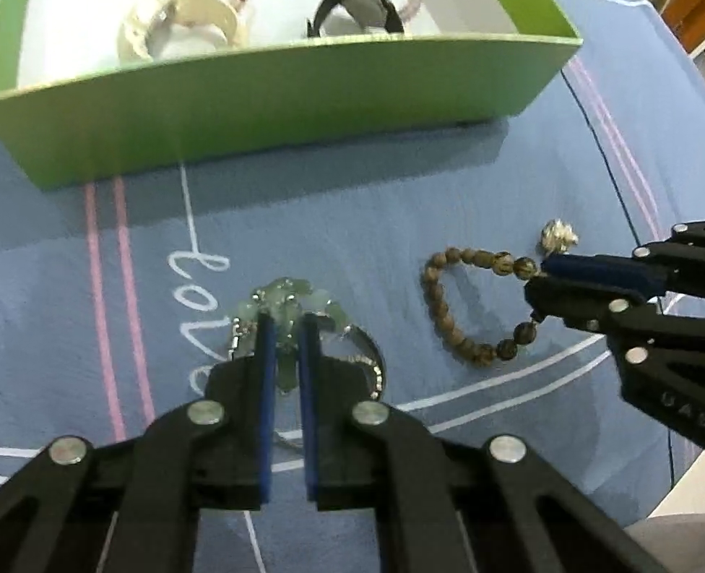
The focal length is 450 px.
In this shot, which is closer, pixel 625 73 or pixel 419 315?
pixel 419 315

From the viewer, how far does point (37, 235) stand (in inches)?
6.21

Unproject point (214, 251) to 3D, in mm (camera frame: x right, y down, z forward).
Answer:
(-59, -15, 183)

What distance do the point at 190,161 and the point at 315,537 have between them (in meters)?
0.18

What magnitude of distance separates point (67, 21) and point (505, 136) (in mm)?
272

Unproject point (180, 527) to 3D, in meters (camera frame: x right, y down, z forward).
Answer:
(-0.022, 0.035, 0.053)

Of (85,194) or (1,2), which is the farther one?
(85,194)

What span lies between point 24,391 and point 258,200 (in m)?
0.14

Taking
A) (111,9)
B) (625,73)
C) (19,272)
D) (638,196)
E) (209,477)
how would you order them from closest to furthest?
(209,477) < (19,272) < (111,9) < (638,196) < (625,73)

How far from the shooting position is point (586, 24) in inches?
12.97

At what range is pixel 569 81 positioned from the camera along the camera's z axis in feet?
0.96

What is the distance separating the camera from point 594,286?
0.16 m

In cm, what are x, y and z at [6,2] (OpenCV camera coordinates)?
(-13.7, -11.1, 11.0)

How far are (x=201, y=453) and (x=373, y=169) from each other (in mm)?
173

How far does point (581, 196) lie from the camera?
261 mm

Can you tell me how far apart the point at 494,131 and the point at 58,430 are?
0.906 ft

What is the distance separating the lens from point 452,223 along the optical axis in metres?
0.22

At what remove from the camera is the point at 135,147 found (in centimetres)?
15.7

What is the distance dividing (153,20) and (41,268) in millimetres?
122

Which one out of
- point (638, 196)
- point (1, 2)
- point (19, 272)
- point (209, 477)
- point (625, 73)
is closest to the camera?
point (209, 477)

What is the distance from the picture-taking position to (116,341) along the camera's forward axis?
6.37 inches

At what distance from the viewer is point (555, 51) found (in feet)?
0.60

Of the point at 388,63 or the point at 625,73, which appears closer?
the point at 388,63
